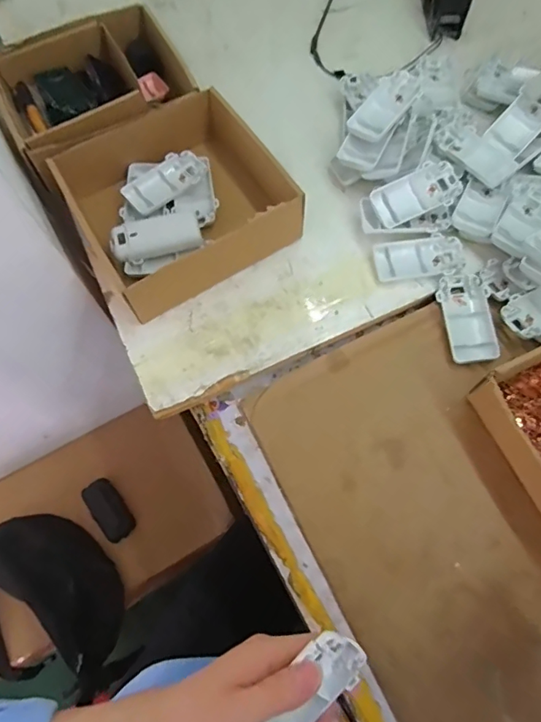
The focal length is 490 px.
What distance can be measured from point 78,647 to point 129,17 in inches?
33.16

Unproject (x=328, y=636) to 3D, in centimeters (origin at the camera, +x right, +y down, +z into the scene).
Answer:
(3.8, 18.2, 32.1)

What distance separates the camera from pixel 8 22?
0.694 meters

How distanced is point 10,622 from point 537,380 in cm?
83.3

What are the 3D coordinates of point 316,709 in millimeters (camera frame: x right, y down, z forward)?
(32, 241, 338)

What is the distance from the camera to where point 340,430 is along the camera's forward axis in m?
0.470

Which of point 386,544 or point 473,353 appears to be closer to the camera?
point 386,544

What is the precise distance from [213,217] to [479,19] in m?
0.481

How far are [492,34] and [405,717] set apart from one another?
2.620ft

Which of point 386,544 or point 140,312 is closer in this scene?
point 386,544

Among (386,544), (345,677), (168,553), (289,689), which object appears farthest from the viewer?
(168,553)

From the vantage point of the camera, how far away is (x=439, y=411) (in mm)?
469

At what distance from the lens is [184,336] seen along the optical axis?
500 mm

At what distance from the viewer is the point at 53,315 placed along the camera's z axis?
58.7 cm

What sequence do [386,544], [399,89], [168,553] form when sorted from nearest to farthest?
[386,544]
[399,89]
[168,553]

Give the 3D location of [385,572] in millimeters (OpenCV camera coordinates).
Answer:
(99, 183, 421)

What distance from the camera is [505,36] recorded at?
662 mm

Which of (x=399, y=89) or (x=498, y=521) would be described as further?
(x=399, y=89)

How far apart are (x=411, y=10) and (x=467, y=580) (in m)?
0.707

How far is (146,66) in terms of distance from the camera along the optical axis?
62.1 cm

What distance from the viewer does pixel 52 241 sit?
1.699ft

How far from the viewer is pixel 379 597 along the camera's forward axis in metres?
0.415

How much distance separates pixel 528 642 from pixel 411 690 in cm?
10.4
